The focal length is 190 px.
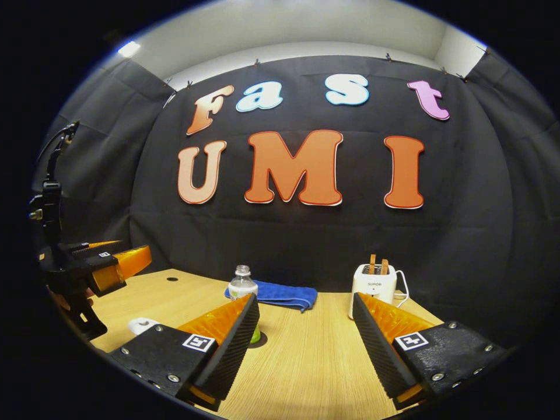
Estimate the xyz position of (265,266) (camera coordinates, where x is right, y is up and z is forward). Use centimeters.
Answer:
(-6.0, -25.3, 70.8)

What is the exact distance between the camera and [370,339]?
0.252 ft

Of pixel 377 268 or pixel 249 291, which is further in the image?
pixel 377 268

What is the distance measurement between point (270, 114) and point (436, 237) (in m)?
0.92

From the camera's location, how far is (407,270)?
0.54m

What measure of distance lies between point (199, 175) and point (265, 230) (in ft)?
1.46

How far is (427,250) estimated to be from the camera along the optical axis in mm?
515

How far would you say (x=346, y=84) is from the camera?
0.69m

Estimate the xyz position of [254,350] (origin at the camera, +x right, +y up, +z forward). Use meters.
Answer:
(-0.069, -0.346, 0.297)

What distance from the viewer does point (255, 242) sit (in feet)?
2.35

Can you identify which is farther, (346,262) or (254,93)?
(254,93)

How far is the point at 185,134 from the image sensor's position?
3.007 ft

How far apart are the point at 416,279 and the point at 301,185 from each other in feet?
1.99

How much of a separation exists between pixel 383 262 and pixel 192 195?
0.83 meters

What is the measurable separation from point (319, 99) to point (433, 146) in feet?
1.83

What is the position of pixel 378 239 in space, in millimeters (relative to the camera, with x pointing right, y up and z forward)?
(343, -118, 587)

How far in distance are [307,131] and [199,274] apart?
34.51 inches

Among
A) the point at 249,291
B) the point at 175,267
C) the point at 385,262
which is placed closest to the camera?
the point at 249,291

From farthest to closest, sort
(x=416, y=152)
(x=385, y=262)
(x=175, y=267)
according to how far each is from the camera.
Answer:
(x=175, y=267) → (x=416, y=152) → (x=385, y=262)

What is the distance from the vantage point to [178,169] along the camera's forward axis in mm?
870

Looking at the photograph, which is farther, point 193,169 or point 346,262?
point 193,169

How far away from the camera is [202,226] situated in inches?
31.18

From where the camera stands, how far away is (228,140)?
2.646ft
